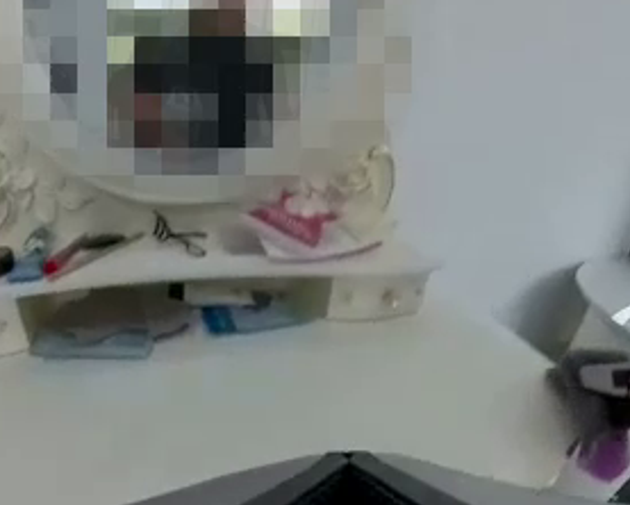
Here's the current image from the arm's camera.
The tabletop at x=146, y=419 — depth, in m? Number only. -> 0.285
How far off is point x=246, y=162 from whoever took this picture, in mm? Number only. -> 456
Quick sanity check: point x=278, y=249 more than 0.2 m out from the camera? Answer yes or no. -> Yes.
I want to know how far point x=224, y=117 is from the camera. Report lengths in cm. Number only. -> 46.6
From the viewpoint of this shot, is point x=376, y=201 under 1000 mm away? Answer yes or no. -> Yes.
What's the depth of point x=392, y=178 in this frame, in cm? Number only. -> 55.3
